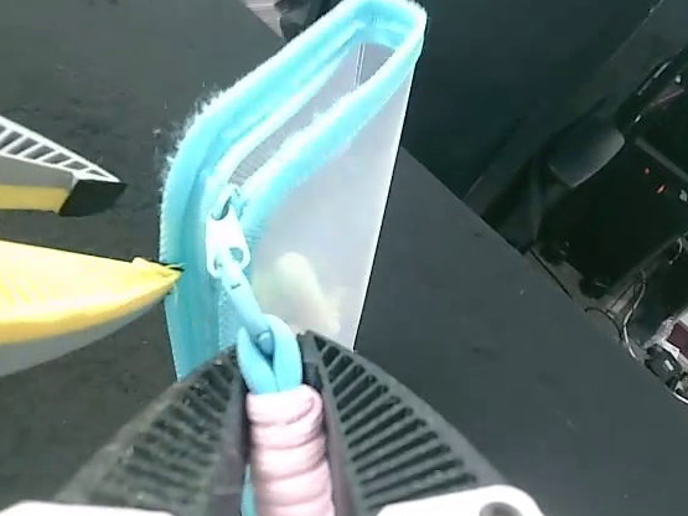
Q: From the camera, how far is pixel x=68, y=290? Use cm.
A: 12.1 centimeters
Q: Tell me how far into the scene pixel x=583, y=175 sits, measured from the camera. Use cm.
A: 73.2 centimeters
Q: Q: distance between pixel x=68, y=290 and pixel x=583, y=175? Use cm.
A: 72.0 centimeters
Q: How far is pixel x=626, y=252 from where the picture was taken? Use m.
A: 1.259 meters
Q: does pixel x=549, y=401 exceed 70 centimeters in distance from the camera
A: No
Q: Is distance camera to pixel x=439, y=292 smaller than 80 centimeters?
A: Yes
